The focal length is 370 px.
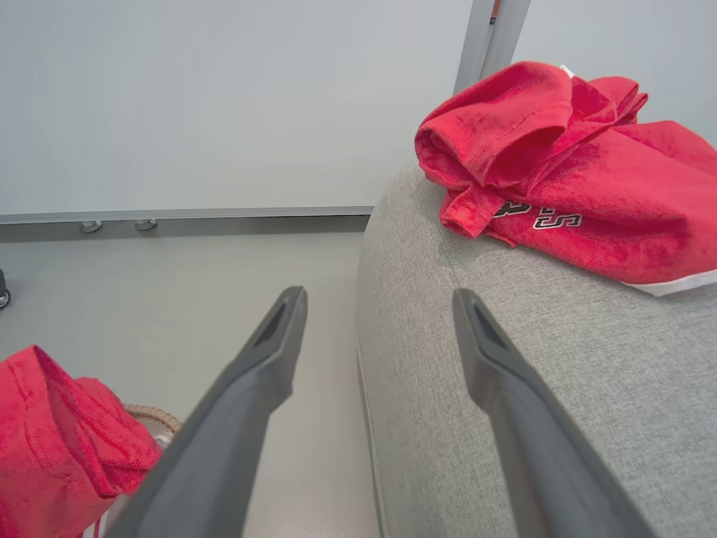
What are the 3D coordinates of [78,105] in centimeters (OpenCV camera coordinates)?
(-40.0, -23.3, 51.4)

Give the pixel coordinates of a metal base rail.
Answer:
(135, 217)

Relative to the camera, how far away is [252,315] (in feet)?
1.965

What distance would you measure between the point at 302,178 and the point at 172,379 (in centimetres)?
37.6

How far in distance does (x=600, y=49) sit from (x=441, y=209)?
50.4 cm

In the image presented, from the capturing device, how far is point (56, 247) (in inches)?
27.01

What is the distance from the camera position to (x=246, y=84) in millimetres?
523

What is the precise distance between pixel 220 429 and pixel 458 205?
0.186 metres

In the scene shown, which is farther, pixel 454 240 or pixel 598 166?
pixel 454 240

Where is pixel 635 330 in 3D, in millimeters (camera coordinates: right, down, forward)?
(140, 31, 179)

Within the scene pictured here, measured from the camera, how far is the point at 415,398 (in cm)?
22.6

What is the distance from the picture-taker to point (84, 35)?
45.4 centimetres

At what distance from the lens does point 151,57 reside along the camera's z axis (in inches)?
18.97

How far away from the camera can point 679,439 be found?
0.471 feet

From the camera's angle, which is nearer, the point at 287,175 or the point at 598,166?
the point at 598,166

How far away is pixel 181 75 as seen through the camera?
50.4 cm

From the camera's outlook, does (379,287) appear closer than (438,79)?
Yes

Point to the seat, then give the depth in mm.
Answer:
[635, 373], 165 mm

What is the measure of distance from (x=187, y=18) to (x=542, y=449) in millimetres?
584
